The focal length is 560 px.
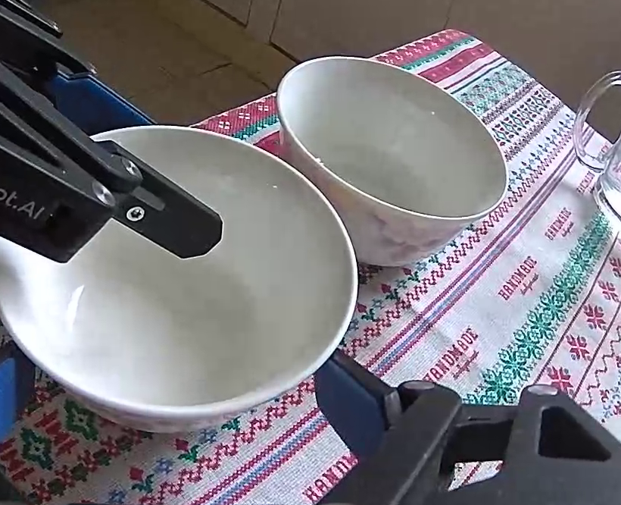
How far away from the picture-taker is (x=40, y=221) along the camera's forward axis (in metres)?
0.108

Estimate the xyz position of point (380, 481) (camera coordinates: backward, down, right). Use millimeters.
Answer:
(-70, 30, 10)

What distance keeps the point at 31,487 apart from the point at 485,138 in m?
0.243

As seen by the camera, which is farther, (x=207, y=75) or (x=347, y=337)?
(x=207, y=75)

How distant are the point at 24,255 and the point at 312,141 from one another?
152mm

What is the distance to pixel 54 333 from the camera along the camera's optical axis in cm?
16.0

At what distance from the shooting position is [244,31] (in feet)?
4.214

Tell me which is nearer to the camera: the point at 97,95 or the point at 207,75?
the point at 97,95

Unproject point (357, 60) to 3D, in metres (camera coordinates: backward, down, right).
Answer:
(-0.273, -0.095, 0.027)

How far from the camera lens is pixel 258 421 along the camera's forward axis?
0.641ft

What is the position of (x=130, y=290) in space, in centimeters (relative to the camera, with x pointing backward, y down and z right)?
(-20.0, 1.4, -6.5)

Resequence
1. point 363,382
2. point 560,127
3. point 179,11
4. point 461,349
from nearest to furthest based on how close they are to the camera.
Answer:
1. point 363,382
2. point 461,349
3. point 560,127
4. point 179,11

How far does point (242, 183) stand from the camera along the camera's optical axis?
205 mm

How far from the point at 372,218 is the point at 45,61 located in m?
0.133

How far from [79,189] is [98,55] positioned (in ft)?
4.252

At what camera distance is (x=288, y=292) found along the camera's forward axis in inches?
7.63

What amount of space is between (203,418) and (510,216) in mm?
242

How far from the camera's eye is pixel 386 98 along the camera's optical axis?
0.281 meters

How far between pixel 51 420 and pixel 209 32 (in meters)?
1.342

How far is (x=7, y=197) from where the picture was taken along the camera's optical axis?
10.0cm

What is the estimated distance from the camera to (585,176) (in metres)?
0.383

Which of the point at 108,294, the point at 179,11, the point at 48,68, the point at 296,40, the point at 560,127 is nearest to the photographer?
the point at 48,68
